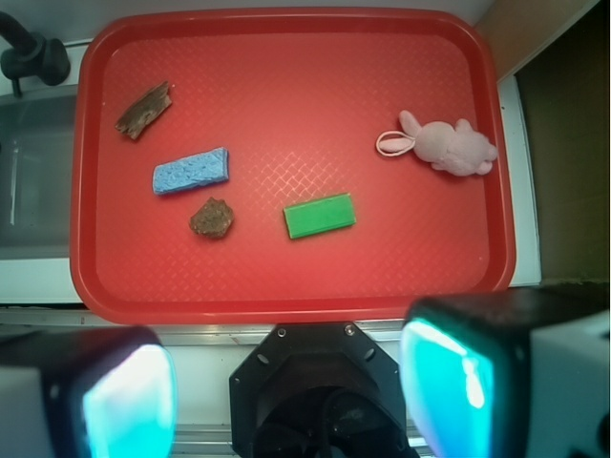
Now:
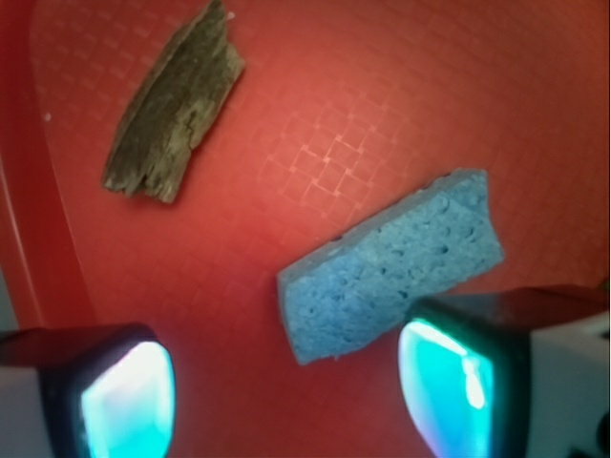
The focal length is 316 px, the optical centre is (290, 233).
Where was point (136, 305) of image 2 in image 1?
[112, 171]
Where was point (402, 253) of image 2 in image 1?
[191, 165]
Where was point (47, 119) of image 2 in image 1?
[103, 104]
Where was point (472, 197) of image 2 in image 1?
[217, 154]
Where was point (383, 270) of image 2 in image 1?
[184, 168]
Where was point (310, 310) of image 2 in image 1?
[160, 174]
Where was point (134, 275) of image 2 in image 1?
[115, 161]
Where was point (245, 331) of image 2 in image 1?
[146, 189]
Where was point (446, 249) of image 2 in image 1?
[205, 167]
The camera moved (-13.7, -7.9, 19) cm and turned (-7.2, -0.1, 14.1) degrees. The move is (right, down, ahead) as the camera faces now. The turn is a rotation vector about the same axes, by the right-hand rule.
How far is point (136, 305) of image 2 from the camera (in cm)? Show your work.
Match in image 1: (112, 171)
Lens distortion: small
With the camera's turn undone = (112, 171) rotated by (7.2, 0.1, -14.1) degrees = (94, 176)
Shift in y = 176 - 305 = -129 px
Pixels from centre = 176 - 233 = -57 px
Depth = (focal length × move down - pixels from centre × move ahead) / shift = (316 × (-7.9) - (-57) × 19) / (-129) = (-2496.4 - (-1083)) / (-129) = -1413.4 / (-129) = 11.0 cm
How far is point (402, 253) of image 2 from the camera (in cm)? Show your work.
Match in image 1: (191, 165)
Lens distortion: small
With the camera's turn undone = (191, 165) rotated by (7.2, 0.1, -14.1) degrees = (170, 150)
Shift in x = 170 - 402 = -232 px
Pixels from centre = 170 - 290 = -120 px
Depth = (focal length × move right - pixels from centre × move ahead) / shift = (316 × (-13.7) - (-120) × 19) / (-232) = (-4329.2 - (-2280)) / (-232) = -2049.2 / (-232) = 8.8 cm
